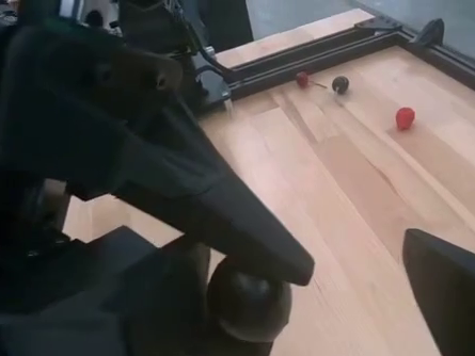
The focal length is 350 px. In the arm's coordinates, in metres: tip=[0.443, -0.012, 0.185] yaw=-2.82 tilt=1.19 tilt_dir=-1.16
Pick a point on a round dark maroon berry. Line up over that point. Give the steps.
Round dark maroon berry: pixel (248, 302)
Where the gripper would land: below the picture
Offset right in the picture: about -0.019 m
Offset up in the picture: about -0.017 m, after correcting for the viewing angle (in raw pixels, the point is above the landing spot)
Picture right, in the arm's axes = (cos(yaw), sin(yaw)) = (cos(-2.82), sin(-2.82)) = (-0.949, -0.316)
Picture up, in the arm's axes = (-sin(yaw), cos(yaw)) = (0.316, -0.949)
Move = offset right * picture right + offset up * picture up = -0.019 * (-0.949, -0.316) + (-0.017) * (0.316, -0.949) = (0.013, 0.022) m
Target = tip + move = (0.443, -0.012) + (0.013, 0.022) = (0.456, 0.010) m
Length of the move = sqrt(0.013^2 + 0.022^2) = 0.026 m
Lined up already (within 0.02 m)? 0.026 >= 0.02, so no
